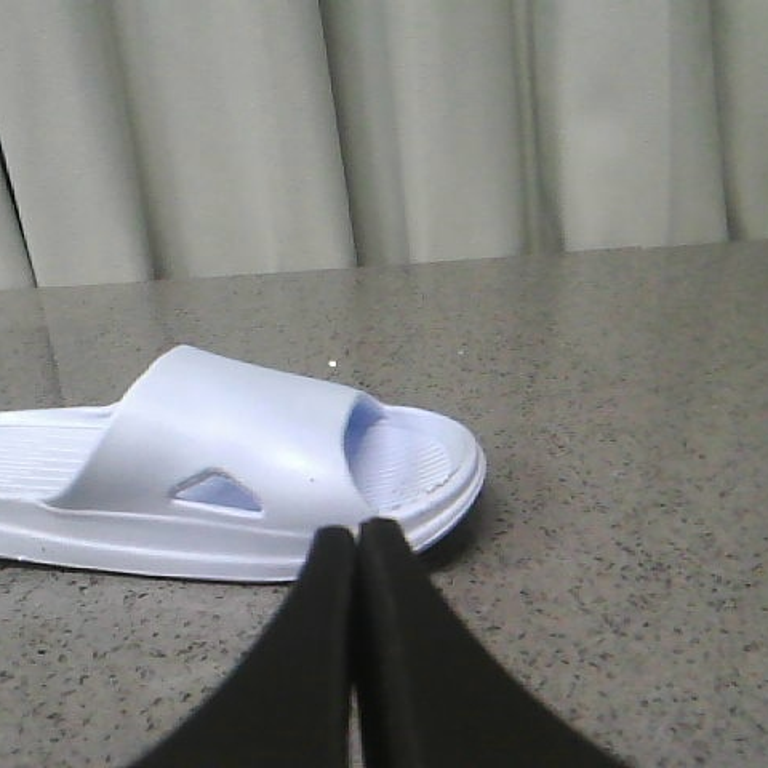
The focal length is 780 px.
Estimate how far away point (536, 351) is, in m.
0.438
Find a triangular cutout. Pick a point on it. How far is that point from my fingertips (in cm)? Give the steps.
Where the fingertips would meet: at (364, 580), depth ≈ 11.7 cm
Triangular cutout: at (218, 488), depth ≈ 26.4 cm
Forward = object depth - fingertip depth = 26.4 - 11.7 = 14.7 cm
Right of the fingertips ≈ -4.8 cm
Down from the fingertips ≈ 0.9 cm
Straight-line distance = sqrt(forward^2 + right^2 + down^2) = sqrt(14.7^2 + (-4.8)^2 + 0.9^2) = 15.5 cm
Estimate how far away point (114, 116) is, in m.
0.590
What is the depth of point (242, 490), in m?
0.262
